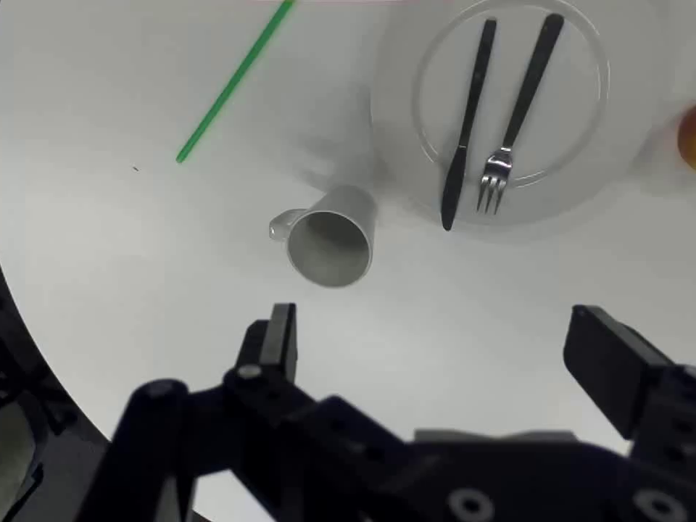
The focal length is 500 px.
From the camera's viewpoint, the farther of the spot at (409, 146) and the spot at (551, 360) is the spot at (551, 360).
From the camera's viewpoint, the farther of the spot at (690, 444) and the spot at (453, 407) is the spot at (453, 407).
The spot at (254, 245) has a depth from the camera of 63 cm.
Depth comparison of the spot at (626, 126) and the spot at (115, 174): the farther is the spot at (115, 174).
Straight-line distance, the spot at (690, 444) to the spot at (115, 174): 66 cm.
